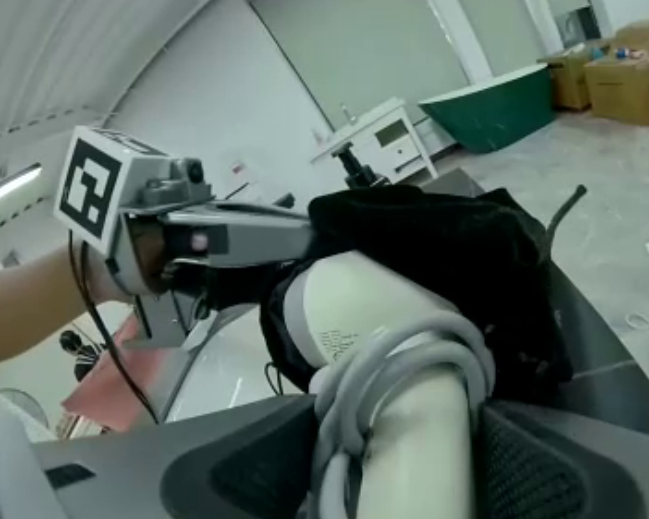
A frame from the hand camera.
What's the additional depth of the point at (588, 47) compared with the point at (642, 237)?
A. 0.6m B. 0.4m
A
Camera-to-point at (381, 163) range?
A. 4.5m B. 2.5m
B
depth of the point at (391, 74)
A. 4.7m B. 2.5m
B
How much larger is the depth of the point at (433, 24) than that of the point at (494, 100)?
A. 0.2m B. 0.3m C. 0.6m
B
